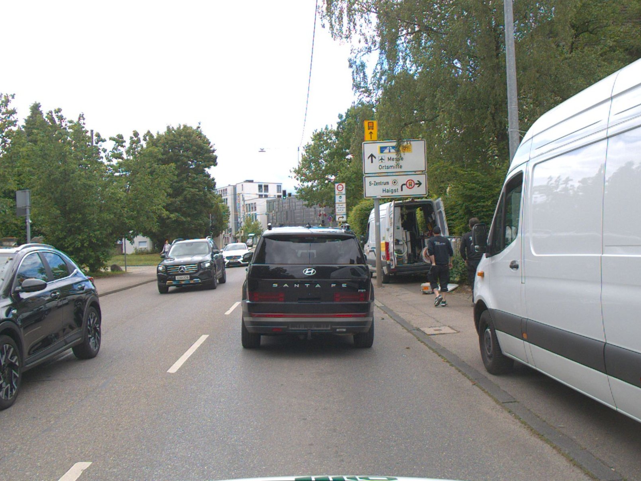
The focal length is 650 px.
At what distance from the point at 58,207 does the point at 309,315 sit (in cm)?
2517

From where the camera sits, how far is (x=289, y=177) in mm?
60414

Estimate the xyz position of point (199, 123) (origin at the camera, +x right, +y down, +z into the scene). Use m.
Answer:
(-11.10, -10.21, 59.12)

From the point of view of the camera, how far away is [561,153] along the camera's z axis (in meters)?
5.34

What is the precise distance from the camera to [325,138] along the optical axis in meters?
62.7

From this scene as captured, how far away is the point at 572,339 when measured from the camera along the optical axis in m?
5.07

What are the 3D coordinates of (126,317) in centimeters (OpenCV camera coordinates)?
(-411, 156, 1368)

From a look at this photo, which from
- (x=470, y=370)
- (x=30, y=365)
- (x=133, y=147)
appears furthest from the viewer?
(x=133, y=147)

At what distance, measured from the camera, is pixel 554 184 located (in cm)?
545

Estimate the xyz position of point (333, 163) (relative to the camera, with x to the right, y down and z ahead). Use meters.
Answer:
(1.23, -6.77, 59.50)

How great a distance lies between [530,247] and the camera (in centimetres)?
600

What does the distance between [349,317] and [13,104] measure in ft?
51.2

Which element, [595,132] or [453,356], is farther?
[453,356]

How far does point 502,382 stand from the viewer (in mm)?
6908

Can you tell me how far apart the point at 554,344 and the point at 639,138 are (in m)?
1.94

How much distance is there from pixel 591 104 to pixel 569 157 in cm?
48

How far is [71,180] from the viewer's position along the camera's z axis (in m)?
28.2

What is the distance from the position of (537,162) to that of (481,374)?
2.54 metres

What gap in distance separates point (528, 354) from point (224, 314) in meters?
8.10

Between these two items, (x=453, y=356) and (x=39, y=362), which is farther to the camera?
(x=453, y=356)

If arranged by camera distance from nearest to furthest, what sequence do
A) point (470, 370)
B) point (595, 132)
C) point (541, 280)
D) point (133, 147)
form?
point (595, 132) < point (541, 280) < point (470, 370) < point (133, 147)

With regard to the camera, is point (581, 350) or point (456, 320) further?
point (456, 320)

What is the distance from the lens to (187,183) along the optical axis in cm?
6039
